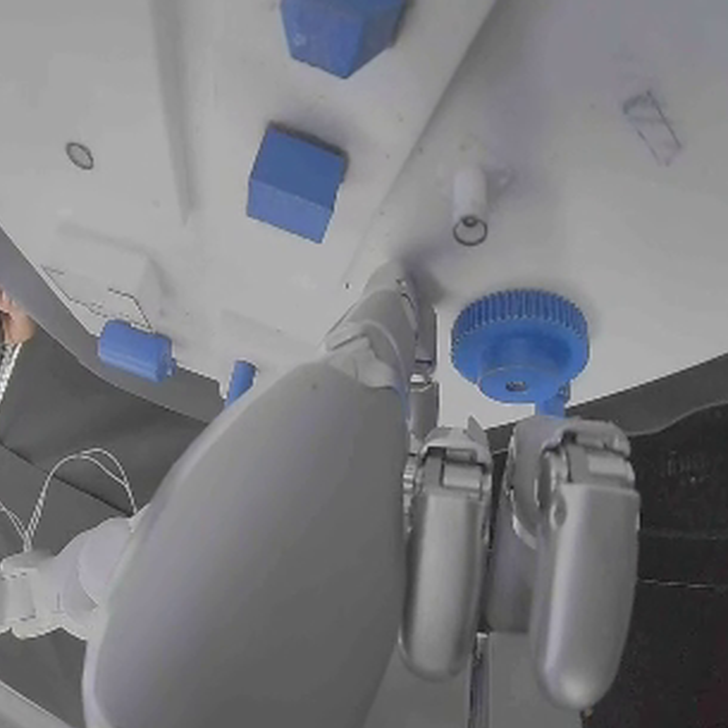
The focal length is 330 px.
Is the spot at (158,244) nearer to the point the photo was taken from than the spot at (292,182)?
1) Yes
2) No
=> 2)
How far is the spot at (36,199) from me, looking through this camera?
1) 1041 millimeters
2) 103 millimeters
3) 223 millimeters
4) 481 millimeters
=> 2)
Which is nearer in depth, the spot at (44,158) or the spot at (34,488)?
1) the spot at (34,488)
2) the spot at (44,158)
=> 2)
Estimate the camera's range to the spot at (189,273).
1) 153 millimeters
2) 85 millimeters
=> 1)
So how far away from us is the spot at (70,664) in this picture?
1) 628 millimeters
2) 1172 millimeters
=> 1)
